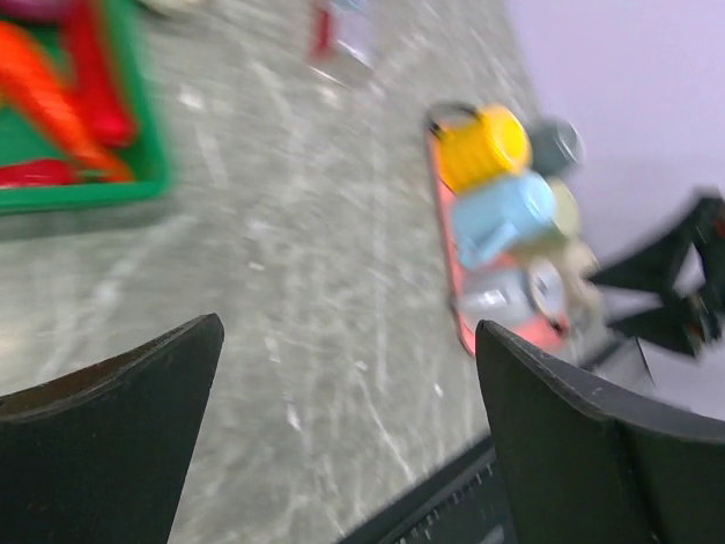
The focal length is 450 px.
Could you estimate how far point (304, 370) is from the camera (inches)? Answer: 16.3 inches.
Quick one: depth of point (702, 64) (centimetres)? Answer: 63.3 centimetres.
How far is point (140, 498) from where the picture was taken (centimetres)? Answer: 9.9 centimetres.
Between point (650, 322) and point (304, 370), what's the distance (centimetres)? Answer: 34.5 centimetres.
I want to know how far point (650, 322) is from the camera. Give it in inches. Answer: 17.6 inches.
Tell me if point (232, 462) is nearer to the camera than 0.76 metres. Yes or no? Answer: Yes.
